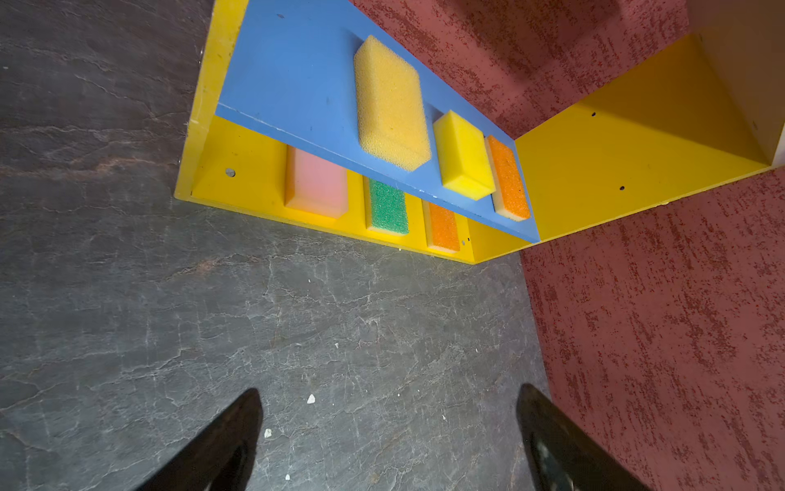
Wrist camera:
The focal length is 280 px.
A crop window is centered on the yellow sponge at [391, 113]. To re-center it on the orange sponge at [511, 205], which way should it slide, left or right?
right
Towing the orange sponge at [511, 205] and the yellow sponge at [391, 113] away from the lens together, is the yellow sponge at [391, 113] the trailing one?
yes
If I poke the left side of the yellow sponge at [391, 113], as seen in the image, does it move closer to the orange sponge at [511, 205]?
yes
